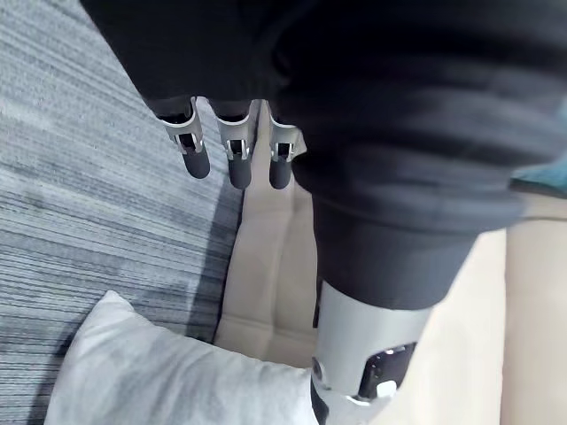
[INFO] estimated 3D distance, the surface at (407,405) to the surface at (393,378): 22.8 cm
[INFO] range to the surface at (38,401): 34.4 cm
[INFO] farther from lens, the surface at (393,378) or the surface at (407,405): the surface at (407,405)
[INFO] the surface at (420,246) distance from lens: 7.1 cm
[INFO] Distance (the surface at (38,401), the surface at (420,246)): 51.1 cm
